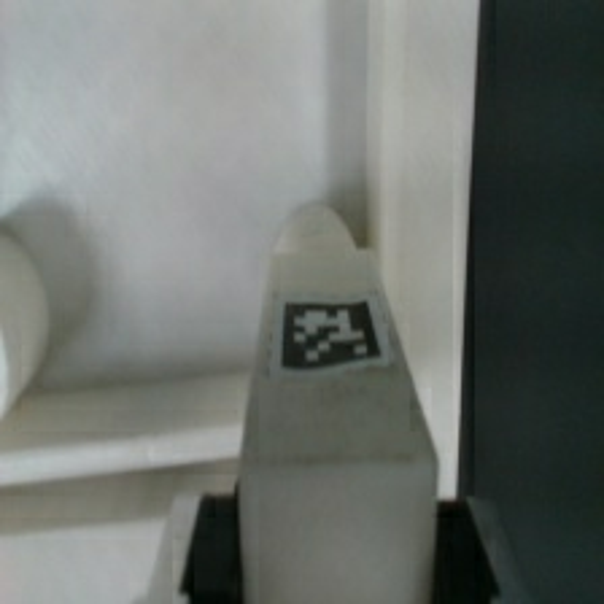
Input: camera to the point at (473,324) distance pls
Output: 166 mm.
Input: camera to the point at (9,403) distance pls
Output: 140 mm.
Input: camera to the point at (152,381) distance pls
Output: 158 mm.
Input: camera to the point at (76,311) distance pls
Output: 154 mm.
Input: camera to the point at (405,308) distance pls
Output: 134 mm.
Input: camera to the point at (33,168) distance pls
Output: 146 mm.
